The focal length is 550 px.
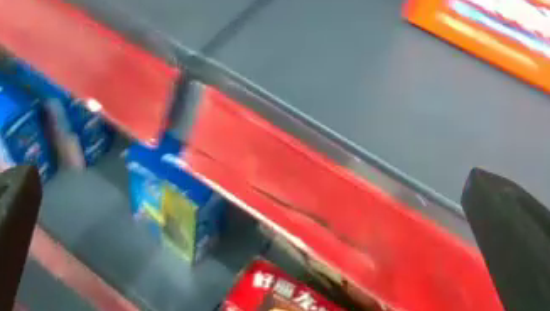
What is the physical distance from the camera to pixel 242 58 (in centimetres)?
24.2

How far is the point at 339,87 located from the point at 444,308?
0.324 feet

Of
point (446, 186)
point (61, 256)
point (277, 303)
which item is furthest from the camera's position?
point (61, 256)

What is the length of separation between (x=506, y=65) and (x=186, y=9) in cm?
14.3

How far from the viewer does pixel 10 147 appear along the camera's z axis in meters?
0.544

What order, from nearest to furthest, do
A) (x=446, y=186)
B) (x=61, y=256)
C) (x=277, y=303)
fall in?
(x=446, y=186) → (x=277, y=303) → (x=61, y=256)

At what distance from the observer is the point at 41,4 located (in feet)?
0.848

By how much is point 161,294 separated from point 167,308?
0.017 m

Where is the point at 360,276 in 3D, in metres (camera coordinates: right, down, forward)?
(0.035, 0.051, 0.233)

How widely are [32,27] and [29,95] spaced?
1.000ft

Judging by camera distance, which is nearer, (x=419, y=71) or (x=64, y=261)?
(x=419, y=71)

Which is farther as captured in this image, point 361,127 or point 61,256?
point 61,256

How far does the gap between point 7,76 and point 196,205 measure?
24.7 cm

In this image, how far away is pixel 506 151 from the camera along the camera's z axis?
22.9 centimetres

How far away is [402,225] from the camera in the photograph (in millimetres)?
214

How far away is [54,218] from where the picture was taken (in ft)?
2.001

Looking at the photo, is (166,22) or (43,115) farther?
(43,115)

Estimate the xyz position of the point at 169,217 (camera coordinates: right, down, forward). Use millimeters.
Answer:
(-109, 64, 558)

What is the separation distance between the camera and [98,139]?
25.02 inches

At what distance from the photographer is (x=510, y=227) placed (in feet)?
0.351

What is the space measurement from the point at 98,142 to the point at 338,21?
0.447 meters

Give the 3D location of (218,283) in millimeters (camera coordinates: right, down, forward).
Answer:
(-62, 139, 589)

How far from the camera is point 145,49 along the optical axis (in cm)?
24.6
